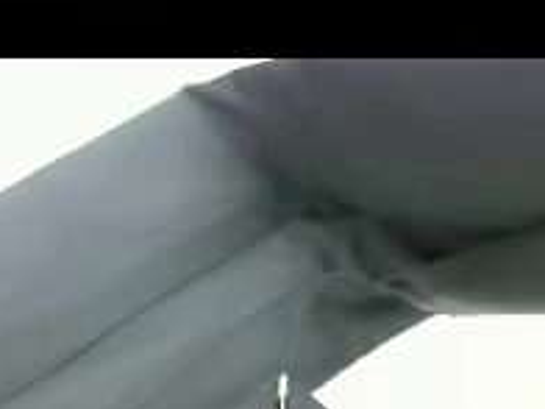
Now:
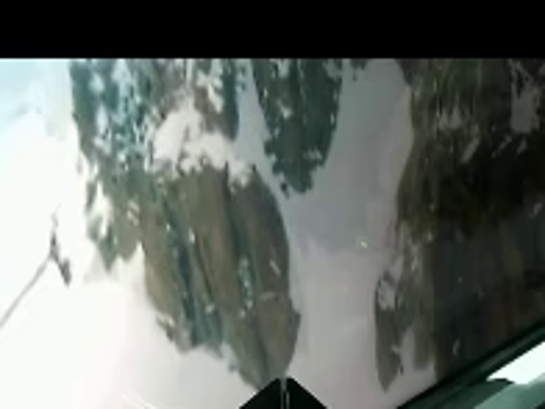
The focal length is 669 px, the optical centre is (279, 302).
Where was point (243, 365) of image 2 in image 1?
out of view
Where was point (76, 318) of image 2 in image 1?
out of view
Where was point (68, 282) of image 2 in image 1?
out of view
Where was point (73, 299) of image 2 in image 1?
out of view
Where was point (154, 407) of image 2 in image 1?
out of view
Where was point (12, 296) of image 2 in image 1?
out of view
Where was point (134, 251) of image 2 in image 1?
out of view
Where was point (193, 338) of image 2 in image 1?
out of view
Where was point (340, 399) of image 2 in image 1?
out of view
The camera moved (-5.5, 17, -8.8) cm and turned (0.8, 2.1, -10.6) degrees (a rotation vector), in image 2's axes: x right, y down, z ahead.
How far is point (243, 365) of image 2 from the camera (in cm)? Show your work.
In image 1: out of view, so can't triangulate
Depth by eye ≈ 46.8 cm
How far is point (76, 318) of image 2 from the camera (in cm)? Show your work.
In image 1: out of view, so can't triangulate
Depth by eye ≈ 39.4 cm
